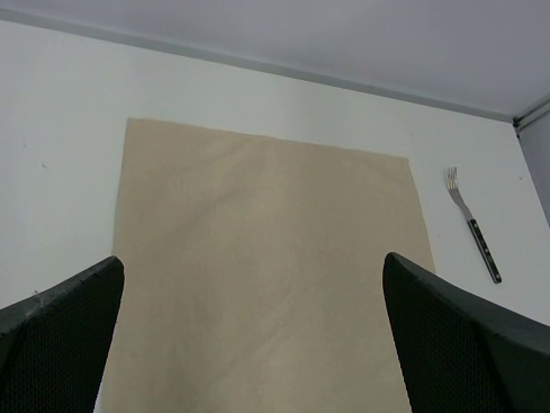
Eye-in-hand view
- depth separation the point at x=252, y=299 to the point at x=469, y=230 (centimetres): 21.4
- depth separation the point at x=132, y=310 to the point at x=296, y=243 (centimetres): 12.6
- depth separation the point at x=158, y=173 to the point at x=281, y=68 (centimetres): 17.5
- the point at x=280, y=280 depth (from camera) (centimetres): 61.2
